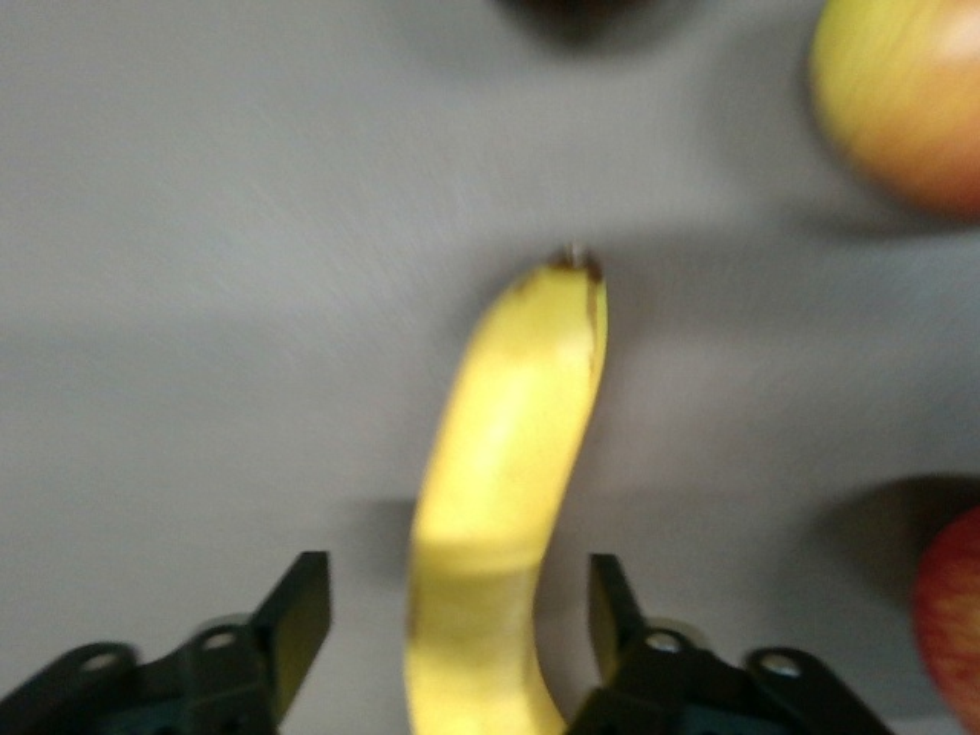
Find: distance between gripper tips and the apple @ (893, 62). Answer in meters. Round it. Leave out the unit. 0.16
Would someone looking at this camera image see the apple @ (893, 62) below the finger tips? no
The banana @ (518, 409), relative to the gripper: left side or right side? right
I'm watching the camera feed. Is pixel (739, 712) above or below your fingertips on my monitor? below
